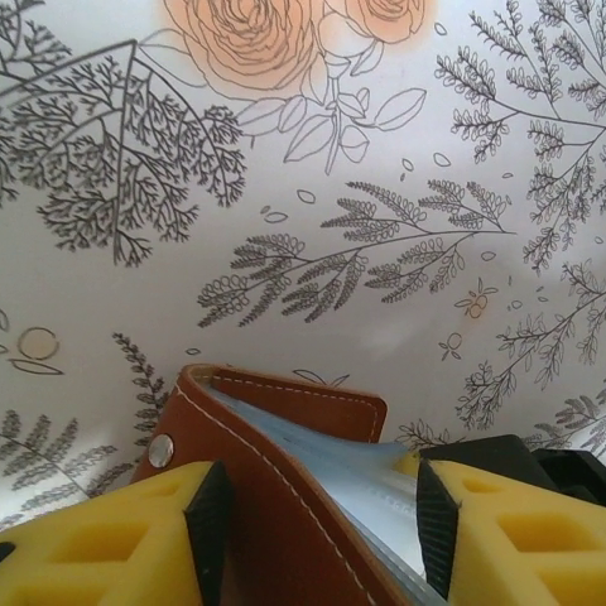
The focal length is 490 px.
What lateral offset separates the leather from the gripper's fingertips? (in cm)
0.4 centimetres to the left or so.

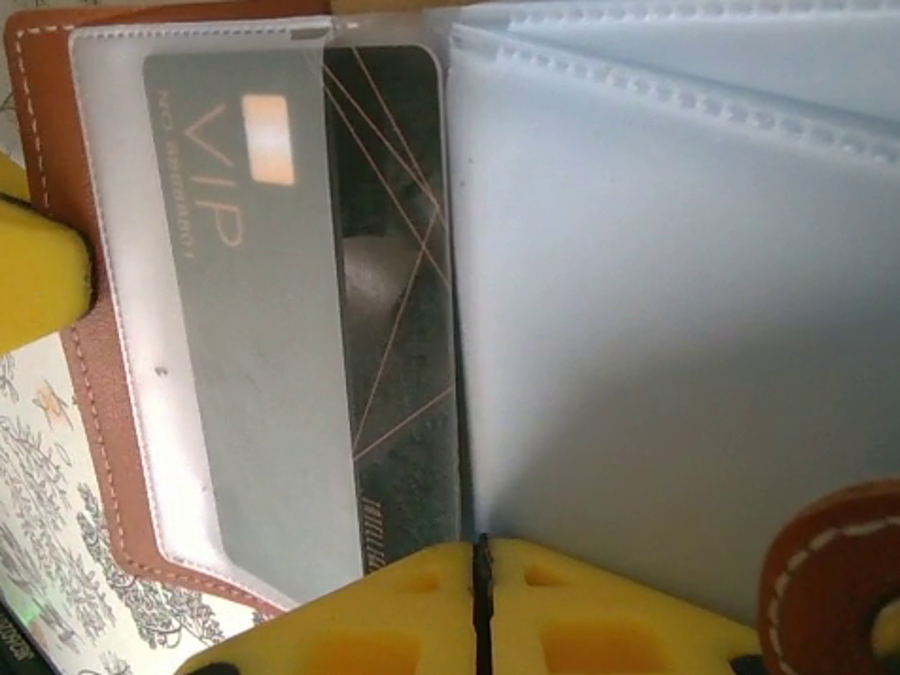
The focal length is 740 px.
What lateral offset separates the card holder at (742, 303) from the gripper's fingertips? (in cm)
2.2 centimetres to the right or so.

